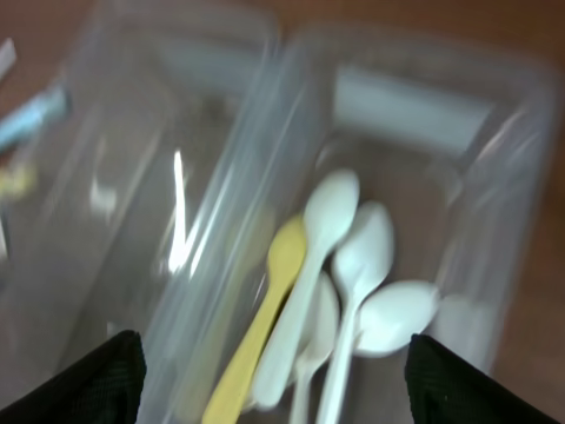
What lateral direction should the gripper take to approach the white spoon at column 333, row 199?
Answer:
right
what move in the camera's directions, left/right, up/down and forward/back, gets the white spoon at column 333, row 199 to where the yellow spoon at column 286, row 252 is? Give it in cm. No need to be exact.
Answer:
left by 3, down by 3, forward by 0
